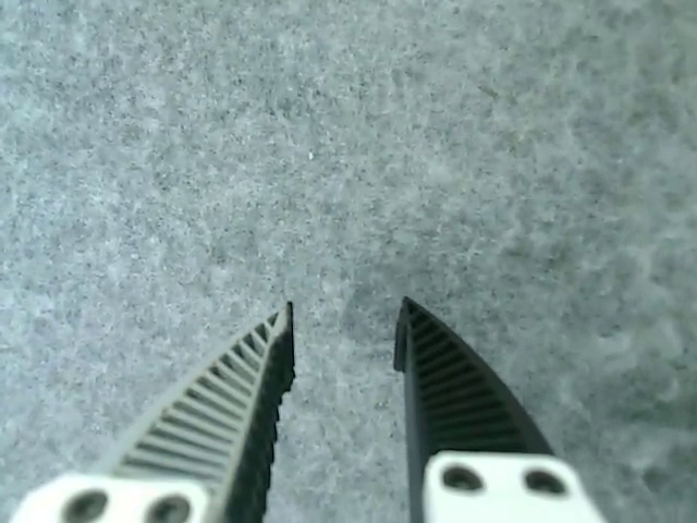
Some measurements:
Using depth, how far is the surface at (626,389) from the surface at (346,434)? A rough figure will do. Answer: 8 centimeters.
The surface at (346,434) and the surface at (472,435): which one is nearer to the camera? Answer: The surface at (472,435).
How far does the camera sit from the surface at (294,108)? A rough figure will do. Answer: 16 centimeters.
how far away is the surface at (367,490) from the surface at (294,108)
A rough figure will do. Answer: 12 centimeters.
